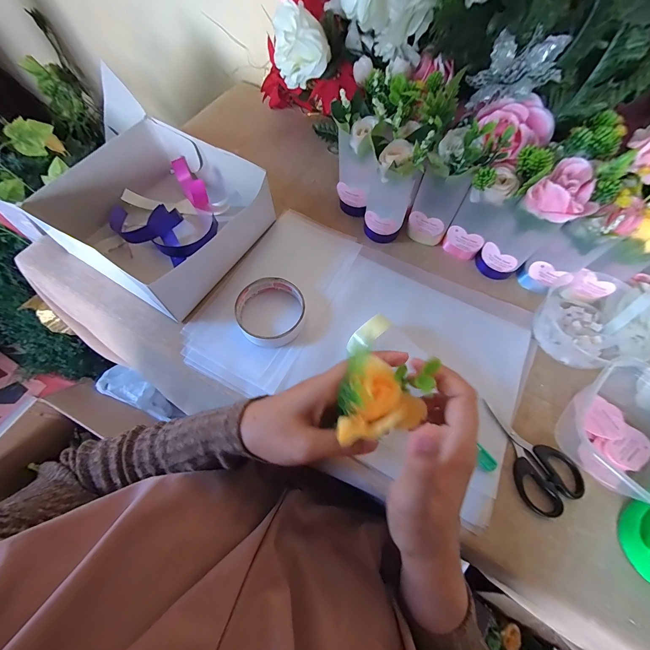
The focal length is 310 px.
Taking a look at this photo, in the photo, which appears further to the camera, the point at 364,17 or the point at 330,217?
the point at 330,217

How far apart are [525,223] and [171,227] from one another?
1.437ft

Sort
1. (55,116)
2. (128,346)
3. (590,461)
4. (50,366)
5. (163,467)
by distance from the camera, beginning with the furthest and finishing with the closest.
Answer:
(55,116)
(50,366)
(128,346)
(590,461)
(163,467)

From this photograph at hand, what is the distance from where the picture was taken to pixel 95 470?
295mm

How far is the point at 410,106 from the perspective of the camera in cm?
36.0

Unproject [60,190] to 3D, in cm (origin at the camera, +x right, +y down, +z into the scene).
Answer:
(-31.6, -16.1, 37.4)

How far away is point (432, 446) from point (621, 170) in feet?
1.092

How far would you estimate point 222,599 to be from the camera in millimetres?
188

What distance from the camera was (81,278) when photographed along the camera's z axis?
39.7cm

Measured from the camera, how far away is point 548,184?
11.87 inches

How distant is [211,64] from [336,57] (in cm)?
35.7

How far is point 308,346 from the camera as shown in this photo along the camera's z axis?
0.369 m

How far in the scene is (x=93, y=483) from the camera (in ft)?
0.950

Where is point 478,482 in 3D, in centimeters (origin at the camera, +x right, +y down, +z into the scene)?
(14.9, 15.4, 30.6)

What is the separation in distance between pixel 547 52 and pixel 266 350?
16.67 inches

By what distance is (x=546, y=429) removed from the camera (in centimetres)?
33.2

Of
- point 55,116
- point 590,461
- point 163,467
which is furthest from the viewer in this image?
point 55,116

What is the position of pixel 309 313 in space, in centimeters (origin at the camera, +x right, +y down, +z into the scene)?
(-1.9, -1.4, 38.5)

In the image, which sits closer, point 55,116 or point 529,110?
point 529,110

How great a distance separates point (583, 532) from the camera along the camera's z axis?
0.295m

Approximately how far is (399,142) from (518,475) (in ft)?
1.213

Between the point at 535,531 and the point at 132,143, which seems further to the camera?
the point at 132,143

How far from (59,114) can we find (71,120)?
3.26 inches
